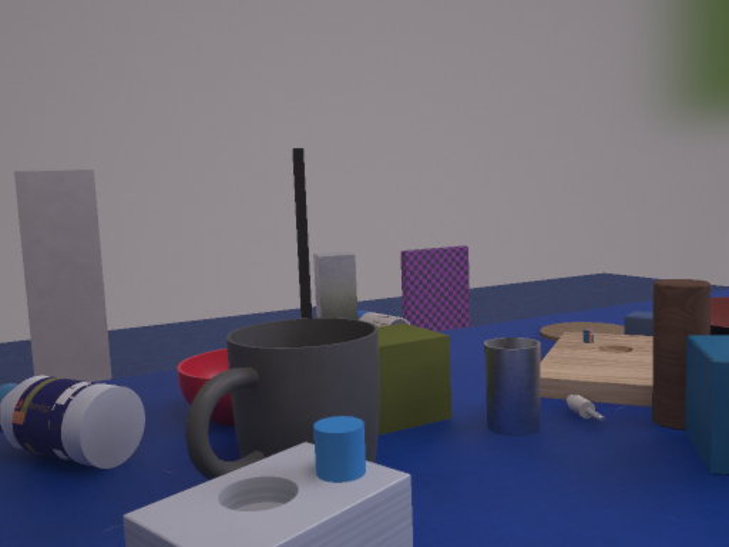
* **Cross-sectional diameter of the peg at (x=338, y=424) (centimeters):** 2.0 cm
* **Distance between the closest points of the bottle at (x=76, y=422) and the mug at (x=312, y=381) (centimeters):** 6.7 cm
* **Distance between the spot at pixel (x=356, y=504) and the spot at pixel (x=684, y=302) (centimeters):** 24.8 cm
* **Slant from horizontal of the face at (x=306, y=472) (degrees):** 0°
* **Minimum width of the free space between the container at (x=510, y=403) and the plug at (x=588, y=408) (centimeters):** 2.9 cm
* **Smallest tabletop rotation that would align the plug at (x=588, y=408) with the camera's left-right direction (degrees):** 81°
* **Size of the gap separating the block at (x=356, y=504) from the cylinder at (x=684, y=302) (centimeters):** 21.2 cm
